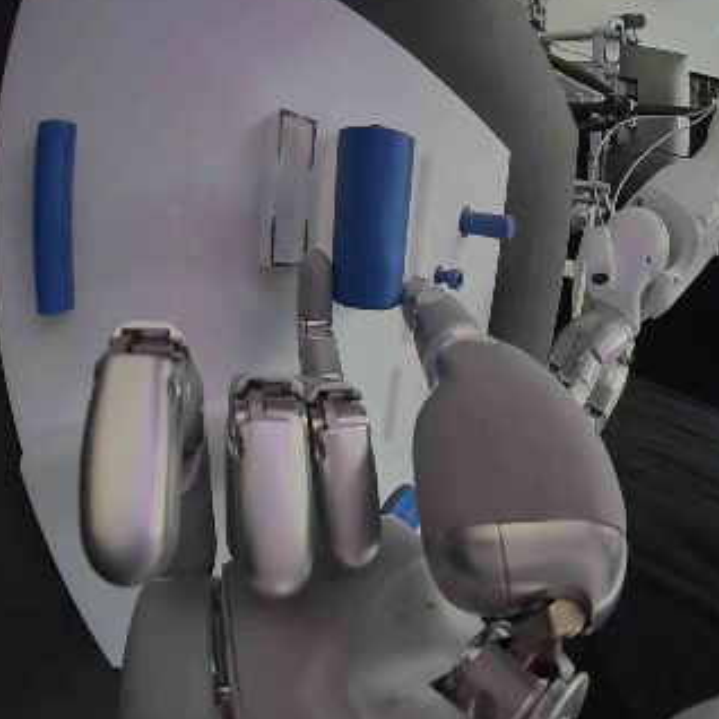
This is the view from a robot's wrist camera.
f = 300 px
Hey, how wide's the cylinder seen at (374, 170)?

30mm

